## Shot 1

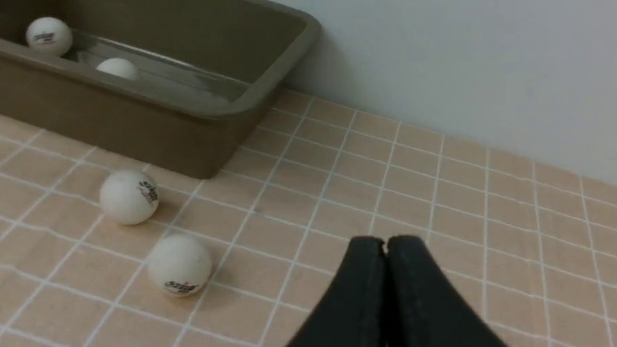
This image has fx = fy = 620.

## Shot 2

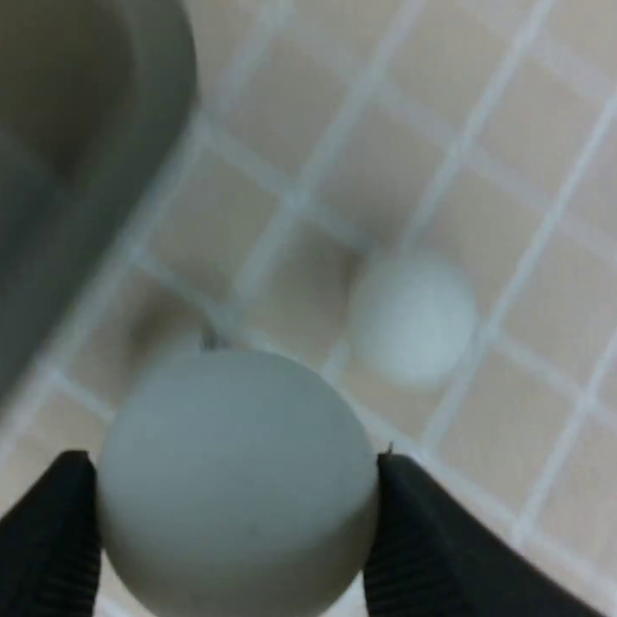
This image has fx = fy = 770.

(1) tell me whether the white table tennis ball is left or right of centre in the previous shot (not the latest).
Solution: Left.
